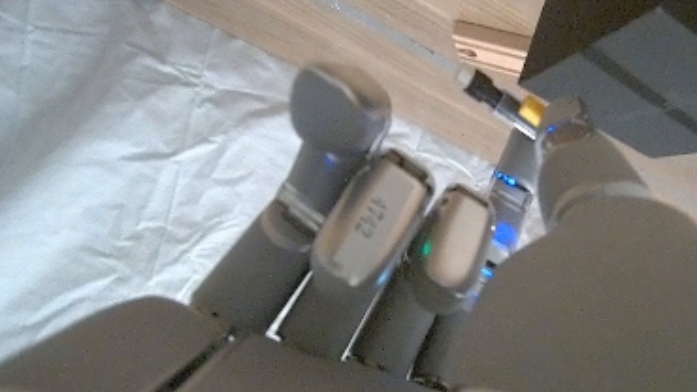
How far off is the point at <667, 181> from whoever took this picture?
43 cm
How much farther from the camera is the point at <142, 27> than the point at <624, 10>?
50 cm
Quick one: the point at <511, 91> or the point at <223, 155>, which is farther out from the camera?
the point at <223, 155>
Estimate the distance from the camera to the point at <641, 114>.
16 cm
Depth to the point at <596, 100>, please.
17 cm
Could you tell me how far apart the point at <641, 114> and the point at <142, 27> really are?
63 cm
Compute the norm of the vector from the point at <624, 10> to the point at <223, 155>.
56 cm
